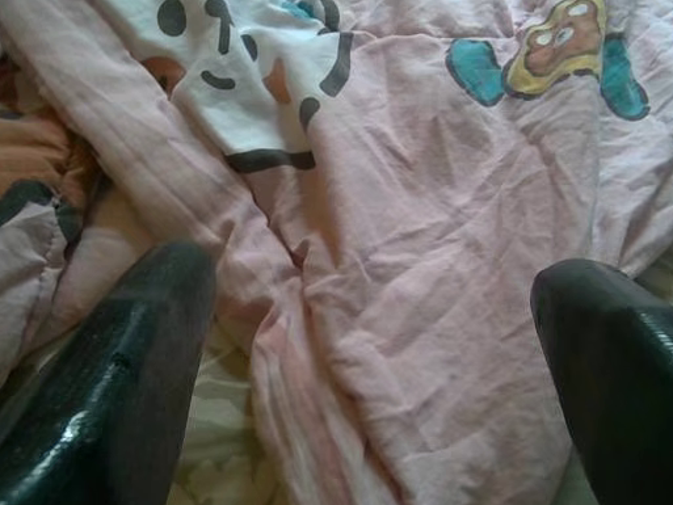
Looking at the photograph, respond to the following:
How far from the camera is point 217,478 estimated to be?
23.3 cm

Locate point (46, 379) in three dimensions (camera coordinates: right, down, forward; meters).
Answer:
(-0.034, 0.015, 0.061)

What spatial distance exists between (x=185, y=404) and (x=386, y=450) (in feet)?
0.401

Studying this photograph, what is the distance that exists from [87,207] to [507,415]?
8.44 inches

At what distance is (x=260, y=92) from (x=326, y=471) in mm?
187

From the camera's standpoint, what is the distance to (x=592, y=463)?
0.080 meters

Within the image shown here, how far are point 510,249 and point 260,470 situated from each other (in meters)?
0.144

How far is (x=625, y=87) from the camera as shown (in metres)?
0.284

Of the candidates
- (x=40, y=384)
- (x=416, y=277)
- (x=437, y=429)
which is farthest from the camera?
(x=416, y=277)

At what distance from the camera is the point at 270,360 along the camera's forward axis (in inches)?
8.71

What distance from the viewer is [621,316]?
0.072m

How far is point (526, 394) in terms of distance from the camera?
0.194 meters

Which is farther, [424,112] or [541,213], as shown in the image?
[424,112]

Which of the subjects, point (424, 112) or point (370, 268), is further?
point (424, 112)

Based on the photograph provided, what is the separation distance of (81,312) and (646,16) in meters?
0.360

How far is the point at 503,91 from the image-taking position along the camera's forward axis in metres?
0.277

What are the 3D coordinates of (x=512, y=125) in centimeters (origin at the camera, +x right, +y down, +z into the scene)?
(8.8, -6.4, 26.3)

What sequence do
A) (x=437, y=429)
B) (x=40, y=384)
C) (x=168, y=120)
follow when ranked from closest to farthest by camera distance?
(x=40, y=384)
(x=437, y=429)
(x=168, y=120)

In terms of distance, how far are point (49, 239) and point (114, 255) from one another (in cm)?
2.9

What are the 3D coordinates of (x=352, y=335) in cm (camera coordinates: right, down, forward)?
(0.6, 3.3, 21.3)

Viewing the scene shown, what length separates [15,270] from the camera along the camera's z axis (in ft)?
0.762

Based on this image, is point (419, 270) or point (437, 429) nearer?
point (437, 429)

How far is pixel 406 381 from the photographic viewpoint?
201 millimetres
